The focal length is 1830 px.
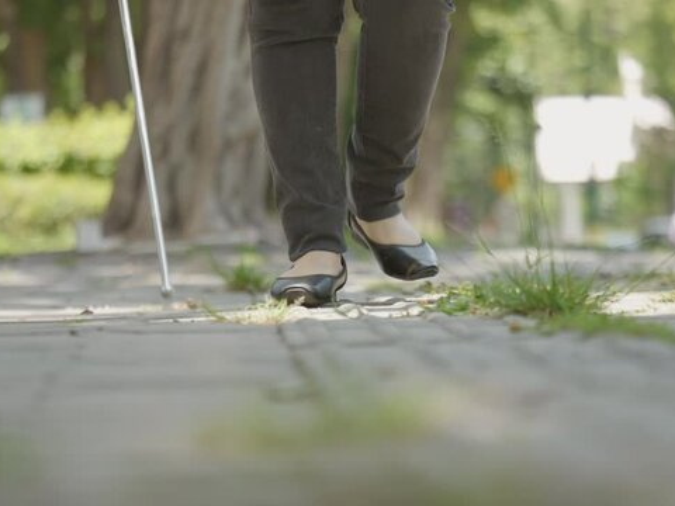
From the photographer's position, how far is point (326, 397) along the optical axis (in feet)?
8.60

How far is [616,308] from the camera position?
15.0ft

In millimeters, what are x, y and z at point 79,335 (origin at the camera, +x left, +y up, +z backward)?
(524, -167, -3705)

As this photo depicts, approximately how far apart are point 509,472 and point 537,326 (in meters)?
1.65

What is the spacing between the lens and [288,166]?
15.5 feet

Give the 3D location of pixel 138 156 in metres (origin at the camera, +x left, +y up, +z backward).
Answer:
(1.29, 0.62, -11.83)

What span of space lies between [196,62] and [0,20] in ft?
59.2

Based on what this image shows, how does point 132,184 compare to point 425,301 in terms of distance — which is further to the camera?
point 132,184

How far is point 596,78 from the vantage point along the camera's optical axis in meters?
31.5

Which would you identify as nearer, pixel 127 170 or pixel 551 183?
pixel 127 170

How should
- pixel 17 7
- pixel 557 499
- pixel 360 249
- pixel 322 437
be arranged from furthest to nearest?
1. pixel 17 7
2. pixel 360 249
3. pixel 322 437
4. pixel 557 499

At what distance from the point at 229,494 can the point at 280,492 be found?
5 centimetres

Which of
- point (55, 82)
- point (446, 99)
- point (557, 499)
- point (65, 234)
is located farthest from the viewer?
point (55, 82)

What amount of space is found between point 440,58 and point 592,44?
23830 millimetres

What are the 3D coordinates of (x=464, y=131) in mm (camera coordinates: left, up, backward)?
(-3520, 3365, -50530)

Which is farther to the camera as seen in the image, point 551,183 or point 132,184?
point 551,183

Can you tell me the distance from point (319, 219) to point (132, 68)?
81cm

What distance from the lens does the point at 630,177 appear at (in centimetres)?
5357

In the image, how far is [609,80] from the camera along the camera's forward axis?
3188cm

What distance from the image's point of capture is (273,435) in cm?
230

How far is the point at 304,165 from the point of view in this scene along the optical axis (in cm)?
471

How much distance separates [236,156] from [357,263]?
3.46 metres

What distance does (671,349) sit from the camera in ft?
10.6
